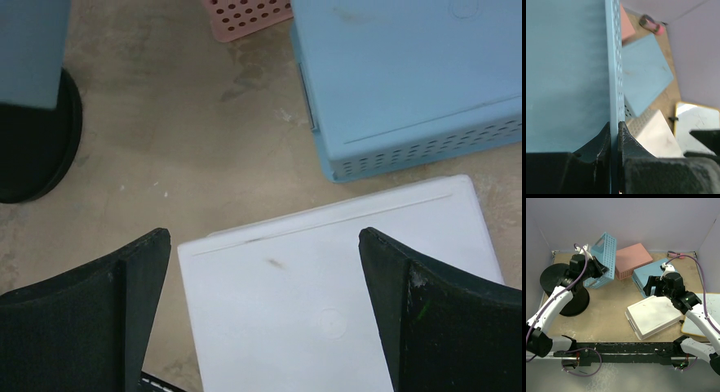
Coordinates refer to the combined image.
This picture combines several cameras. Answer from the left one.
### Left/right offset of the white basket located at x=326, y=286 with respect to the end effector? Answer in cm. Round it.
5cm right

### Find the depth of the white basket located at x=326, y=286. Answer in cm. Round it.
27cm

